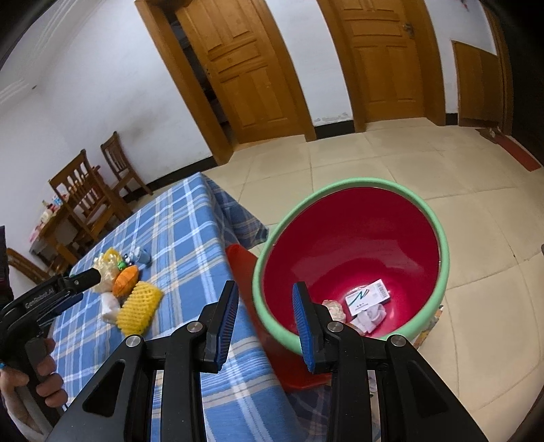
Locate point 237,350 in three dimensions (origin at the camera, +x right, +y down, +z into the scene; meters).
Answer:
(-0.026, 0.100, 0.160)

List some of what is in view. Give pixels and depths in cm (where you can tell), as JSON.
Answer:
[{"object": "red stool", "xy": [248, 269]}, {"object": "white card box", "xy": [367, 296], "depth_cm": 38.5}]

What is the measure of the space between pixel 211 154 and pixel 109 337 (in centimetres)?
195.3

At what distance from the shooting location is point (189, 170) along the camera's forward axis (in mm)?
2064

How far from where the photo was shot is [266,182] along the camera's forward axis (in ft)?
4.706

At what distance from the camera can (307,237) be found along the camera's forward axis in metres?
0.342

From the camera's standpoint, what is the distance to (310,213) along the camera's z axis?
1.059ft

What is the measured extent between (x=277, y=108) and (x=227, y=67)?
0.653 metres

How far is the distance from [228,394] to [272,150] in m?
1.861

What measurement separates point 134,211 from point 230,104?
163.0 cm

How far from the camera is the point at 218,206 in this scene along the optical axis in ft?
1.668

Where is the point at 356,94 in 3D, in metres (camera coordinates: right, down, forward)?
(0.711, -1.109, 1.313)

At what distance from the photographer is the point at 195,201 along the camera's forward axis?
1.252ft

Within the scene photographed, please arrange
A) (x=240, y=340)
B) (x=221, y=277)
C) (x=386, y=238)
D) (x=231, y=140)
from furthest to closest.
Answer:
(x=231, y=140) > (x=386, y=238) > (x=221, y=277) > (x=240, y=340)

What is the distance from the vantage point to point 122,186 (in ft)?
5.971

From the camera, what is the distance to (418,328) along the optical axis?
5.18 inches

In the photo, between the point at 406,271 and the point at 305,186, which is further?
the point at 305,186

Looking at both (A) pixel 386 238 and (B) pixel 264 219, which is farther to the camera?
(B) pixel 264 219
